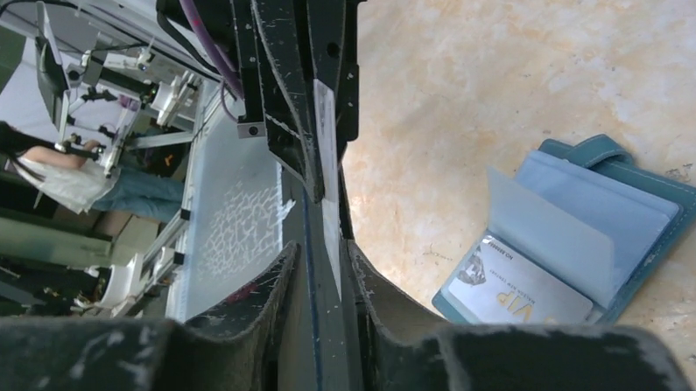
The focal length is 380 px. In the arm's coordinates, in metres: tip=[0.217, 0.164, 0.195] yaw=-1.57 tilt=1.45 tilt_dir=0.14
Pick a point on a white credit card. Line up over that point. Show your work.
White credit card: pixel (507, 290)
Spot straight below the gripper: (524, 314)
Gap right in the picture ≈ -0.009 m
Gap up in the picture ≈ 0.018 m
Picture right, in the arm's axes = (cos(yaw), sin(yaw)) = (cos(-1.57), sin(-1.57)) = (0.001, -1.000)
Picture up, in the arm's axes = (-sin(yaw), cos(yaw)) = (1.000, 0.001)
Move = gap right × picture right + gap up × picture up = -0.009 × (0.001, -1.000) + 0.018 × (1.000, 0.001) = (0.018, 0.009) m
Target = tip + move = (0.217, 0.164) + (0.018, 0.009) = (0.235, 0.173) m
Distance to move = √(0.018² + 0.009²) = 0.02012 m
Lined up to begin with (within 0.02 m)? 0.02012 ≥ 0.02, so no
